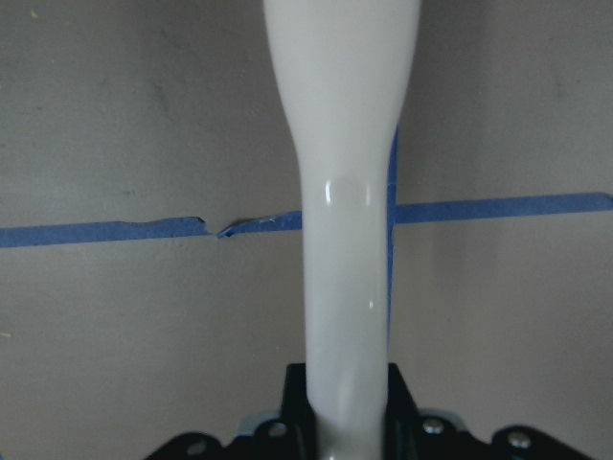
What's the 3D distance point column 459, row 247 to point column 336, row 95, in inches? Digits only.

5.2

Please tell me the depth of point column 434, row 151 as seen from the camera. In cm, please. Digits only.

19.3

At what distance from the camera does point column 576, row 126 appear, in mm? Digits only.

191

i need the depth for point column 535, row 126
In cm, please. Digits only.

19.0

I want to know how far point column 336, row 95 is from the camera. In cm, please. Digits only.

11.1

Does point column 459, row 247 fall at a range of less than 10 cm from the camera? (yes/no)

no

